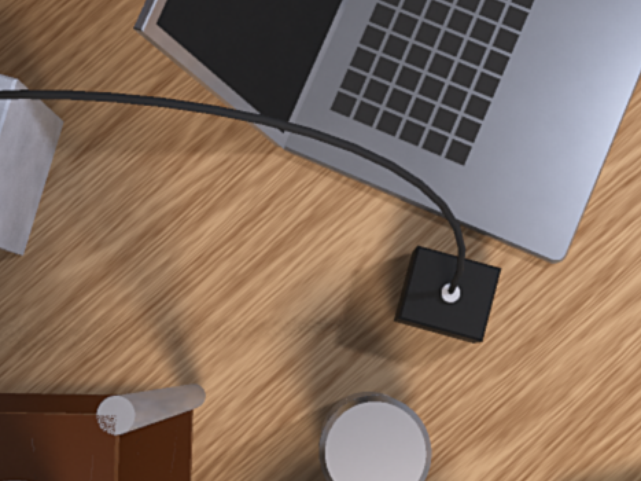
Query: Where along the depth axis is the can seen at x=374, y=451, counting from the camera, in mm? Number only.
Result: 726
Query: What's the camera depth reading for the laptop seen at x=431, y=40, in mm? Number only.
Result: 856
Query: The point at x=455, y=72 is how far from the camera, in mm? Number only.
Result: 853
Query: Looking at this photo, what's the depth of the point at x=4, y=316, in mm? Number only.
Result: 847
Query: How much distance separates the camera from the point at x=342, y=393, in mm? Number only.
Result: 839
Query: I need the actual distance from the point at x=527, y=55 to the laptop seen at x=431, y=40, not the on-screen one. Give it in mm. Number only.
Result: 75
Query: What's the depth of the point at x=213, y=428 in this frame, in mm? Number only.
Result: 837
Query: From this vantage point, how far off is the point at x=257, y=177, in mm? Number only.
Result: 858
